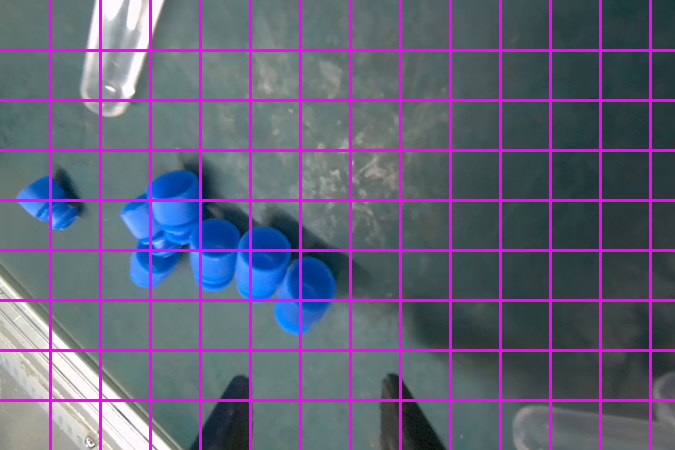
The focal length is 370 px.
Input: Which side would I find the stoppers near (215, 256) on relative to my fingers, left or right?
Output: left
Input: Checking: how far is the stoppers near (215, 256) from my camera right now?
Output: 0.113 m
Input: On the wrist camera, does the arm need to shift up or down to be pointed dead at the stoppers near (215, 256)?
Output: up
